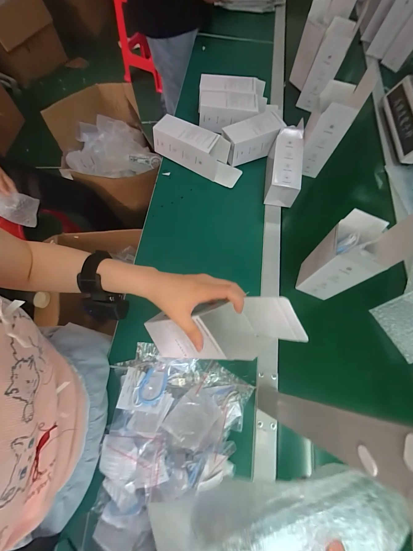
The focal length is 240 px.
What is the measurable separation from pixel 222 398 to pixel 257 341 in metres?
0.168

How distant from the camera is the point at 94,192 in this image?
3.262 ft

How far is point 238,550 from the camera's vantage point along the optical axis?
161mm

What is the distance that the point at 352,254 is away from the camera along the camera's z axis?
38.9 cm

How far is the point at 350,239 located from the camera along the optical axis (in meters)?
0.431

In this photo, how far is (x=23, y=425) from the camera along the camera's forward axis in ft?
0.601

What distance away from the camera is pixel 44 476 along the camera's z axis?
25.3 cm

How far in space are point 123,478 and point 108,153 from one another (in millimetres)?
1172

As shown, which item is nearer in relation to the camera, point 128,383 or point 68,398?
point 68,398

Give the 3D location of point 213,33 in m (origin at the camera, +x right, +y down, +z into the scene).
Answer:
(0.027, -0.918, 0.906)

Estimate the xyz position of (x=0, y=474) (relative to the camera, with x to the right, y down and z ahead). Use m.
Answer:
(-0.137, 0.132, 0.158)

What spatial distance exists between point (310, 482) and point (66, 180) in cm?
113.1

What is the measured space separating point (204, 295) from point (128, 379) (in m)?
0.271

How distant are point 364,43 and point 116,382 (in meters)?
1.538

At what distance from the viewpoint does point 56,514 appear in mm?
326

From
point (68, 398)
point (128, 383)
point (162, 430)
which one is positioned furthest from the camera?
point (128, 383)

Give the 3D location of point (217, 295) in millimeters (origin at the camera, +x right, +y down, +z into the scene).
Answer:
(13, 25, 291)

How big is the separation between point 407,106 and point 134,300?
0.972 m

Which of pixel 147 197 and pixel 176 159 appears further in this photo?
pixel 147 197

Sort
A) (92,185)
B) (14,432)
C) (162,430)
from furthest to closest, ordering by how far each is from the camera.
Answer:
(92,185)
(162,430)
(14,432)

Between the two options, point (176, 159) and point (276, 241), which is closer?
point (176, 159)

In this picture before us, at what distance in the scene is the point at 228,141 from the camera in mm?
624

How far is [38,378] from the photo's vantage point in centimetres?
21.3
